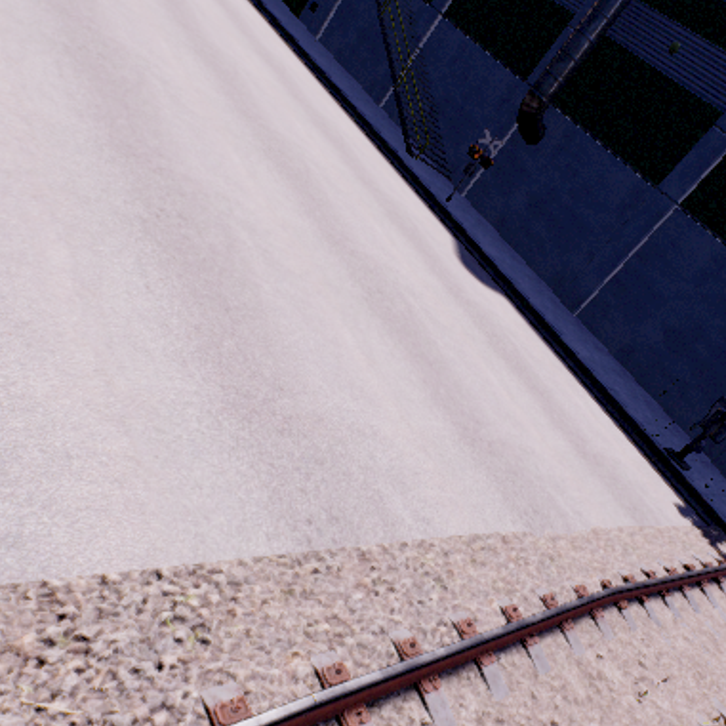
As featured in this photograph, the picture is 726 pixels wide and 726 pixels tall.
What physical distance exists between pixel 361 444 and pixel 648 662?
4.35 meters

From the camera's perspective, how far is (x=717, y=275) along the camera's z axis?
59.2 ft

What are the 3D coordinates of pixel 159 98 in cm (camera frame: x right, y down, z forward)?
(-352, -470, 1198)

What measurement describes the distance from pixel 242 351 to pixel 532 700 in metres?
4.61

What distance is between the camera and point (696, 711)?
6.44m

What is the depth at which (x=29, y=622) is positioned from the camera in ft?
11.4

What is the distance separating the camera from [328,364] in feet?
26.1

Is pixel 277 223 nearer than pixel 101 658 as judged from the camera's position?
No

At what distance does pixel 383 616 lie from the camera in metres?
4.86

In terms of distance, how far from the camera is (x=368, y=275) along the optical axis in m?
11.6

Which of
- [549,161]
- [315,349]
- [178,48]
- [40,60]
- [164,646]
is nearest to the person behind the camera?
[164,646]

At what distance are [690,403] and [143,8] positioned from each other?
18.5m

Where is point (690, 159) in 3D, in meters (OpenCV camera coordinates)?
(10.84, -6.71, 19.14)

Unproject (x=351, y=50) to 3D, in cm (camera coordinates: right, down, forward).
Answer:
(-31, -1633, 3374)

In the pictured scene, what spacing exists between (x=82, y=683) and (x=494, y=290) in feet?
50.9

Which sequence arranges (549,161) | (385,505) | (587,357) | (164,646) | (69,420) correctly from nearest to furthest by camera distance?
(164,646), (69,420), (385,505), (587,357), (549,161)

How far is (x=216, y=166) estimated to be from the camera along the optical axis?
1107cm

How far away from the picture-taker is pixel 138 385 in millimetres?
5630

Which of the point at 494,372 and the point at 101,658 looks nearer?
the point at 101,658

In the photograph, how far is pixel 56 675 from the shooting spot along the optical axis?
10.8 feet

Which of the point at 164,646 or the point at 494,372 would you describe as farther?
the point at 494,372

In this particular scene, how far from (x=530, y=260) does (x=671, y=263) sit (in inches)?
218

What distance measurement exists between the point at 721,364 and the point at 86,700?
19.0 m
